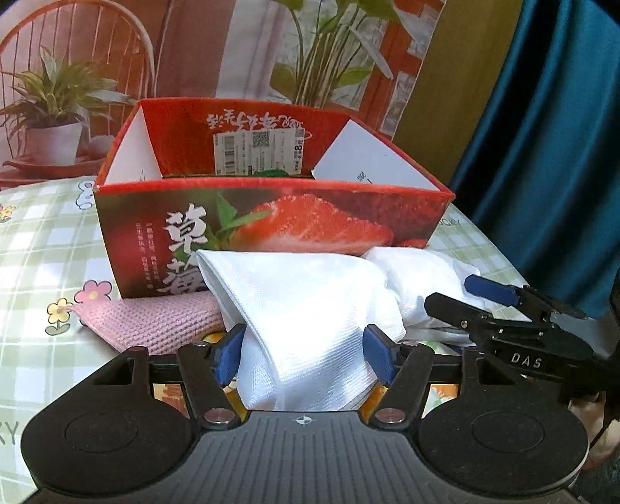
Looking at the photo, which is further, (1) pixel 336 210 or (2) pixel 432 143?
(2) pixel 432 143

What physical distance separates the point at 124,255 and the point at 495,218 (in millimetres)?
736

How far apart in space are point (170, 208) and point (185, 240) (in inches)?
1.07

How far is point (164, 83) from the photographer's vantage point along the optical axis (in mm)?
376

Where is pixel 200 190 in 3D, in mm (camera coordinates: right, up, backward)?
(-63, 43, -159)

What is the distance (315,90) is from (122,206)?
0.444 m

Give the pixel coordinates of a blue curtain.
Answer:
[550, 155]

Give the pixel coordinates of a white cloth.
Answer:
[310, 306]

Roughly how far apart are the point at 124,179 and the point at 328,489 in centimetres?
22.7

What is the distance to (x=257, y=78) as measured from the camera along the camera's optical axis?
1.392ft

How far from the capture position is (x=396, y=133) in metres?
0.603

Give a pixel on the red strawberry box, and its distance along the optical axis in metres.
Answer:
(271, 217), 0.194 metres

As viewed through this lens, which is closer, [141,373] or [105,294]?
[141,373]

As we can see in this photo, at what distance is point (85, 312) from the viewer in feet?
0.554

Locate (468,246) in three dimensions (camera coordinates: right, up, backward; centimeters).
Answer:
(27.5, 3.0, -45.2)

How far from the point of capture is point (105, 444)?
0.043m

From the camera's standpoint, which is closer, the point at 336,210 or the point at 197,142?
the point at 336,210

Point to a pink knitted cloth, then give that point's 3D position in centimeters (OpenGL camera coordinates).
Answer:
(155, 322), at (-10.5, -4.0, -18.0)

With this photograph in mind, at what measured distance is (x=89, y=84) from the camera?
12.44 inches

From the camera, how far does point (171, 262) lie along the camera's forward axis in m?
0.189

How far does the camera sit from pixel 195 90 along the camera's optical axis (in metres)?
0.406
